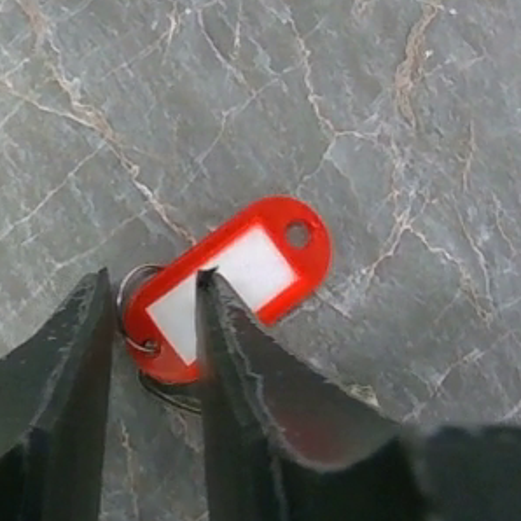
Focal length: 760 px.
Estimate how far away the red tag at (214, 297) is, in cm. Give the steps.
Real size: about 4.6 cm
Edge pixels: (133, 357), (320, 221)
Size in the image = sqrt((320 - 133)^2 + (357 - 221)^2) = 231 px
Depth = focal length * real size / size in the image = 760 * 4.6 / 231 = 15.1 cm
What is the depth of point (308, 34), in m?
0.170
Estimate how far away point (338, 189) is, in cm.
16.6
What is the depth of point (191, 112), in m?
0.164
